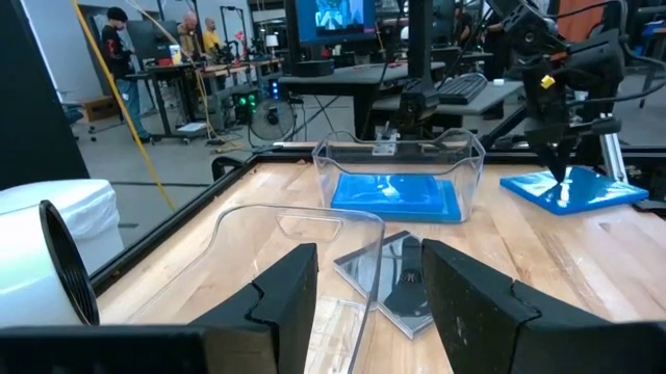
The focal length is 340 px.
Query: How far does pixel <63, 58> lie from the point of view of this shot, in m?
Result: 4.163m
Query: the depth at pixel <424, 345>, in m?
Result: 0.314m
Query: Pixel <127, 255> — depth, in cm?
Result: 46.2cm
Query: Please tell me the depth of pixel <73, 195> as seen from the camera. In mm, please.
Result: 1250mm
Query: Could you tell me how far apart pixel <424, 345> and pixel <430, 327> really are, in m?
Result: 0.022m
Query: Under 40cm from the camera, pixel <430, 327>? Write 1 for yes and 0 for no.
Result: 1
